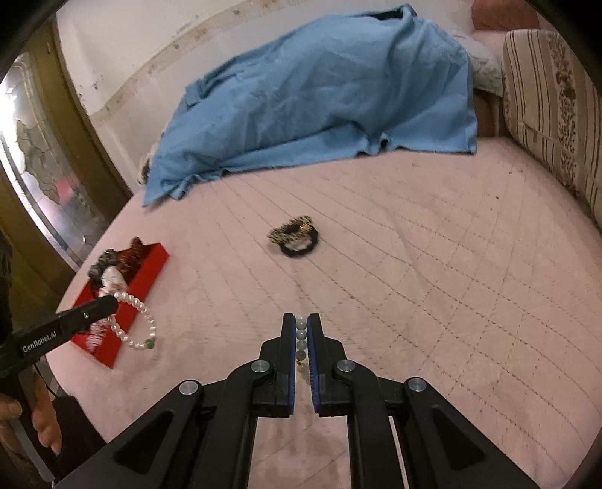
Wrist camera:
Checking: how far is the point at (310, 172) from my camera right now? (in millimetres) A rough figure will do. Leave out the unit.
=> 443
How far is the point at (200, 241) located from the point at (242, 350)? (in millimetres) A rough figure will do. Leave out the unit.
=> 240
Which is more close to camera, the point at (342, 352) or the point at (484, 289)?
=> point at (342, 352)
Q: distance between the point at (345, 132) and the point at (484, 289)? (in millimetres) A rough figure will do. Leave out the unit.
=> 445
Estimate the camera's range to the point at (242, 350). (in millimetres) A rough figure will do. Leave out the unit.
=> 217
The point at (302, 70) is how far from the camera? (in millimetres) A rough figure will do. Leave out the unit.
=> 391
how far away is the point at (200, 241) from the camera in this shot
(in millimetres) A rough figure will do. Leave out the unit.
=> 386
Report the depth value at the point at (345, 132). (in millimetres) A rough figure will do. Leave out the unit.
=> 471
